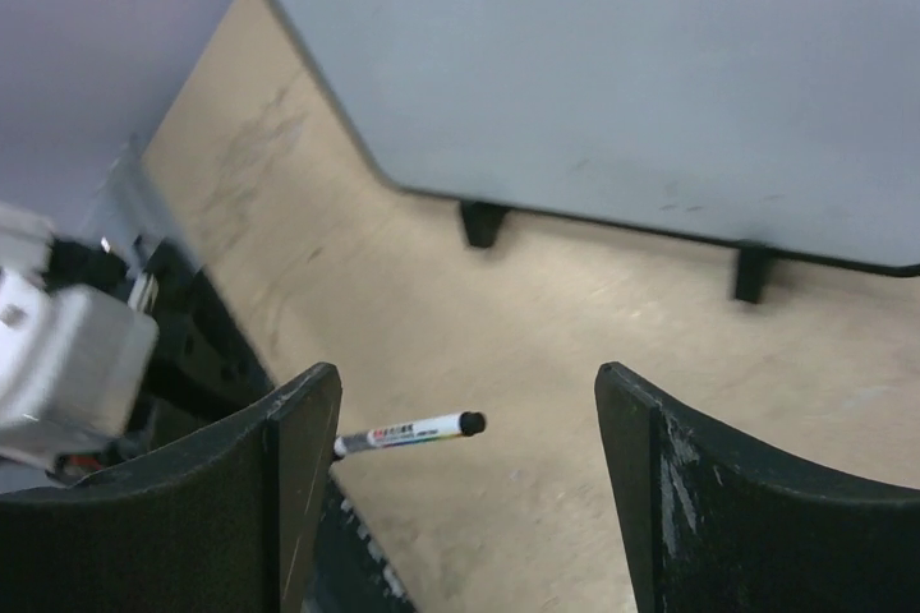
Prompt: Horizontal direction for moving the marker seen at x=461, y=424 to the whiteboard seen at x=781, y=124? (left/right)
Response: right

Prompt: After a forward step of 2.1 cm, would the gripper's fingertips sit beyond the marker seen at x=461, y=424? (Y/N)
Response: N

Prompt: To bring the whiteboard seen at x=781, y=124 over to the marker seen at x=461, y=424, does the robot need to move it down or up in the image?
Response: down

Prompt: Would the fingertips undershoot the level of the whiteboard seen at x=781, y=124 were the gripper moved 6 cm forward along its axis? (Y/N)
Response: Y

